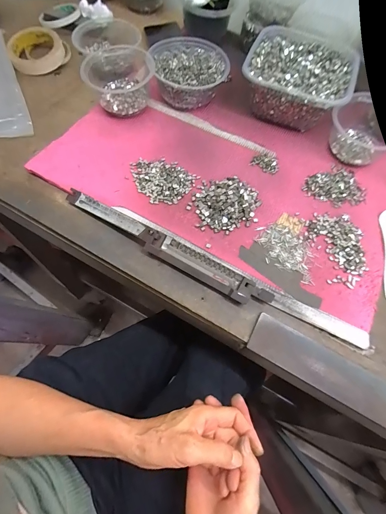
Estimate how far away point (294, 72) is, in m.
0.454
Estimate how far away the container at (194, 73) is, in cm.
48.3
